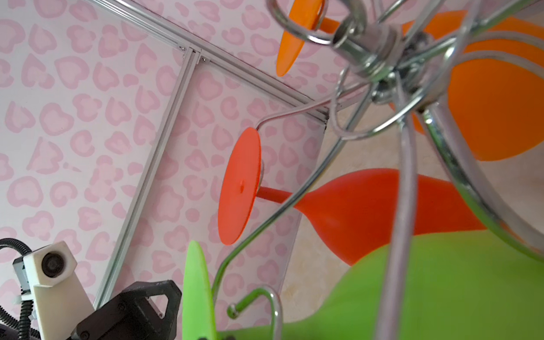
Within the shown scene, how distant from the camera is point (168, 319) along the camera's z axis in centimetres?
23.6

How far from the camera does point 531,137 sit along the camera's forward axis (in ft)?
0.737

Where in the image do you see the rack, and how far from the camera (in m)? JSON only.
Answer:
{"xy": [380, 45], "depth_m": 0.105}

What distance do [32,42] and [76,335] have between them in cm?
67.5

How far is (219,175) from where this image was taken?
75.7cm

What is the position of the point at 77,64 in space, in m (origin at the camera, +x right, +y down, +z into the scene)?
(-0.461, -0.236, 0.624)

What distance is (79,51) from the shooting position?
62.9cm

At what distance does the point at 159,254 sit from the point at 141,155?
0.763ft

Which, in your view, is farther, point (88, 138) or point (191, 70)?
point (191, 70)

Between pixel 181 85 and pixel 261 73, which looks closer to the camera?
pixel 181 85

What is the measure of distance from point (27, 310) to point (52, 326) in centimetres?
4.4

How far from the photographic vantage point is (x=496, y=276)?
0.426 feet

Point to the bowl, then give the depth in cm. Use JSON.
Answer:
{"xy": [451, 333], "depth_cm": 12.0}

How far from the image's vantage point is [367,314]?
12.5 cm

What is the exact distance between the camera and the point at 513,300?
12.5cm

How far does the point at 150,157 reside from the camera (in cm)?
65.9

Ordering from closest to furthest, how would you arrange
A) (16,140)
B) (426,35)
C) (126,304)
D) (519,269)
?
(426,35)
(519,269)
(126,304)
(16,140)

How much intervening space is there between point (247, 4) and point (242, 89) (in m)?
0.227

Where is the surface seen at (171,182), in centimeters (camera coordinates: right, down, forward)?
(-25.6, 3.0, 69.8)
